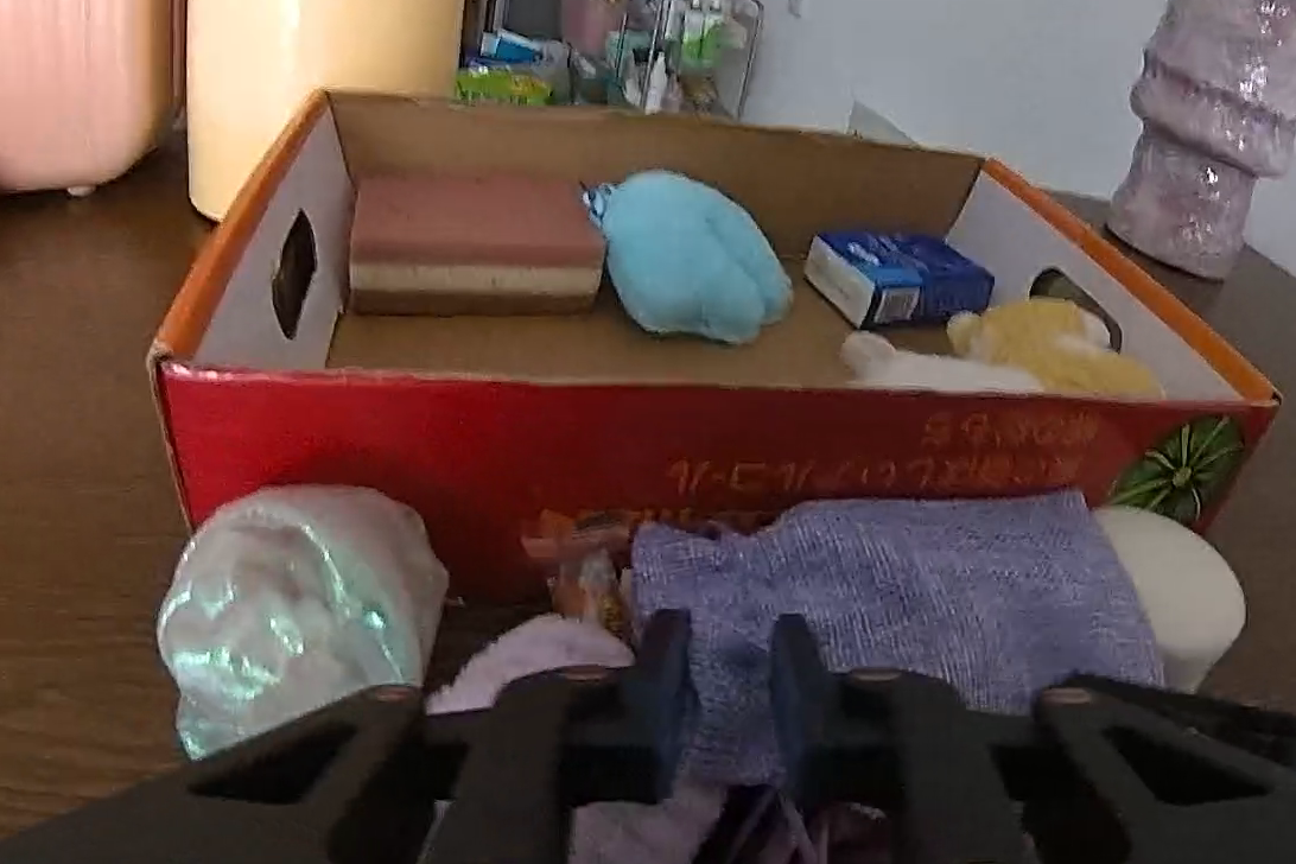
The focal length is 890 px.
### If the arm is centered on the blue plush toy at (x=692, y=258) and needs to be centered on the pink sponge, does it move left or right in the camera view?
Left

### If someone at the camera is told to take the rightmost of the two, which do they pick, the pink sponge or the blue plush toy at (x=692, y=258)?
The blue plush toy

### Compared with panning right, does panning the camera left carry more or less chance of the yellow plush toy at (x=1048, y=353) blocking the middle of the view?
Less

